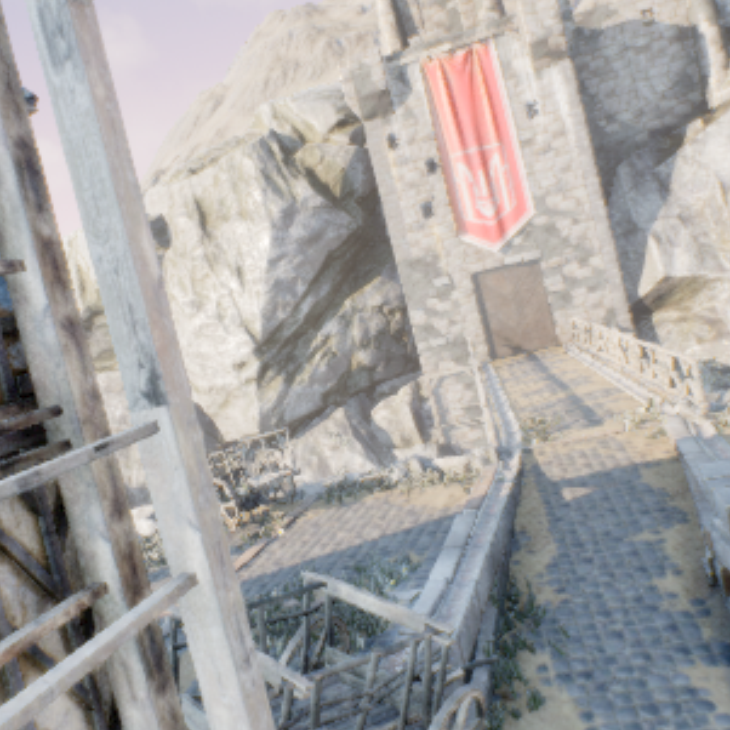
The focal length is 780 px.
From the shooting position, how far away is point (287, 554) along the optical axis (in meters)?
14.1

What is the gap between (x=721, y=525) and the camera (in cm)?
1100

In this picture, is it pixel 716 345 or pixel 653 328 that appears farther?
pixel 653 328

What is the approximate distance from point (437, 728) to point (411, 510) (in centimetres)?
842

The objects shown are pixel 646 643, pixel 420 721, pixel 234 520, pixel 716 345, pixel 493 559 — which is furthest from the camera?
pixel 716 345

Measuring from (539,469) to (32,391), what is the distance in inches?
543

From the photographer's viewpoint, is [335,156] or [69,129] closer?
[69,129]

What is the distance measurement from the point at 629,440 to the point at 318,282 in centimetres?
2191

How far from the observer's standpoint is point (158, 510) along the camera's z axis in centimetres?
417

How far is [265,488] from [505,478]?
5161 mm

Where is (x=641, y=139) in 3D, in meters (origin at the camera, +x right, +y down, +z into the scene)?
(12.22, -10.29, 37.02)

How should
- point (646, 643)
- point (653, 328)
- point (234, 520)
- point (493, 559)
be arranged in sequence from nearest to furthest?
point (646, 643), point (493, 559), point (234, 520), point (653, 328)

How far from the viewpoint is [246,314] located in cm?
3623

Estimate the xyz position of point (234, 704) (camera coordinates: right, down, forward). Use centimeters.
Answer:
(-74, 185, 422)

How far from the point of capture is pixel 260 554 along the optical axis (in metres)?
14.5

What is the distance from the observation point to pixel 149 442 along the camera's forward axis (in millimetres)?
4127

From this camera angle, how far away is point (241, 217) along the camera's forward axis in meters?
37.2

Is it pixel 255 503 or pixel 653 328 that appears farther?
pixel 653 328

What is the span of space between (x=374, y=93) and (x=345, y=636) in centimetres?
3008

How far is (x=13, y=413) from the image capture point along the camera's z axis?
419 cm

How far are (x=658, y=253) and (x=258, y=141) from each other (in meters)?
18.8

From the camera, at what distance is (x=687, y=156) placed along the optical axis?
35.4 meters

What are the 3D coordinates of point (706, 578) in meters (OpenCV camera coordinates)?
(4.86, 3.09, 12.14)
